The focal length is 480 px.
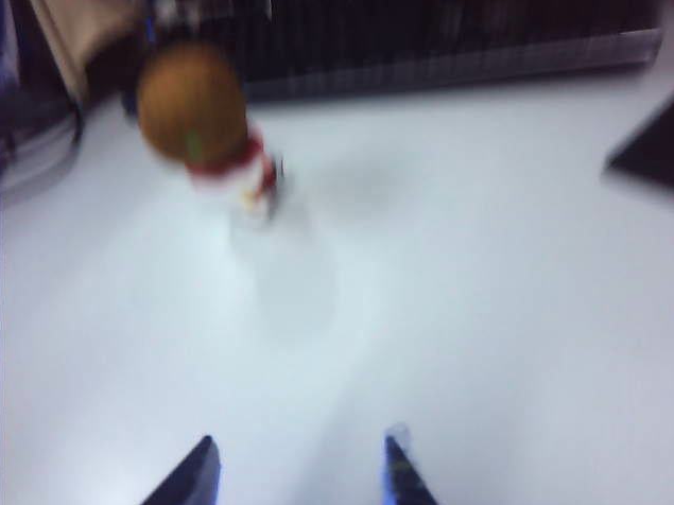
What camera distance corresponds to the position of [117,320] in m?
0.28

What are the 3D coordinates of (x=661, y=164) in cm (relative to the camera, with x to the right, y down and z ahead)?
(16.7, -4.5, 24.7)

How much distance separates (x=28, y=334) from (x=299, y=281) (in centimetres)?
17.4

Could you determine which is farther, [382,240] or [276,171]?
[276,171]

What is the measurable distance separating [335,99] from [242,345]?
0.738 ft

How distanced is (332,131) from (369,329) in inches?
7.06

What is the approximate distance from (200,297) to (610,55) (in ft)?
0.94

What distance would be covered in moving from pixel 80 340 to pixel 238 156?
140mm

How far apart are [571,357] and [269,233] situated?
18.0cm

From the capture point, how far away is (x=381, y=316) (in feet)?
0.77

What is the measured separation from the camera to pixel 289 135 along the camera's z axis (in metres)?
0.37

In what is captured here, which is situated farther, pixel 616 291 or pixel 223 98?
pixel 223 98

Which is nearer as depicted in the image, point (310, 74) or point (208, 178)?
point (208, 178)

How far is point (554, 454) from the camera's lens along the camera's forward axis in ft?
0.57

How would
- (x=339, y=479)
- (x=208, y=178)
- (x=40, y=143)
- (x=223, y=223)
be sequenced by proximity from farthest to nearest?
(x=40, y=143) > (x=223, y=223) > (x=208, y=178) > (x=339, y=479)

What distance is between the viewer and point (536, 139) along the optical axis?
289mm

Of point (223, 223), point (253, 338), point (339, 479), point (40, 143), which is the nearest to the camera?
point (339, 479)

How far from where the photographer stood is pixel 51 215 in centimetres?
38.6

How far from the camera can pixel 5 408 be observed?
26.2 centimetres

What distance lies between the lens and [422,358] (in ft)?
0.70

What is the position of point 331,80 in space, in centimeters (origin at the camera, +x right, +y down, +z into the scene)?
(-0.4, -13.1, 36.6)

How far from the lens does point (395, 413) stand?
0.657 ft

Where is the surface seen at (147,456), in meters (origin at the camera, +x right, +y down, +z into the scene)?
(-0.085, 0.092, 0.219)
